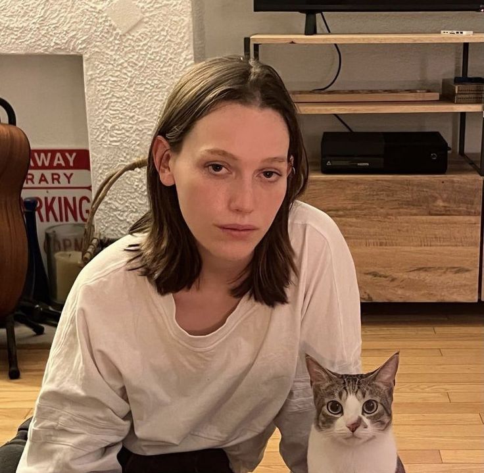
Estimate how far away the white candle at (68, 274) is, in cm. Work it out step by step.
Edges: (62, 251), (63, 304)
Actual span across the view ≈ 18.8 cm
Apparent span = √((63 − 62)² + (304 − 251)²) = 53 px
Focal length ≈ 770 px
Depth = focal length × actual span / apparent span = 770 × 18.8 / 53 = 273.1 cm
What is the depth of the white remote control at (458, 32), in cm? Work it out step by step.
Edges: (440, 32), (473, 33)
Actual span across the view ≈ 10.8 cm
Apparent span = √((473 − 440)² + (33 − 32)²) = 33 px
Depth = focal length × actual span / apparent span = 770 × 10.8 / 33 = 252.0 cm
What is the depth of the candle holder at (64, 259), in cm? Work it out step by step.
Edges: (66, 223), (60, 305)
Actual span across the view ≈ 30.7 cm
Apparent span = √((66 − 60)² + (305 − 223)²) = 82 px
Depth = focal length × actual span / apparent span = 770 × 30.7 / 82 = 288.3 cm
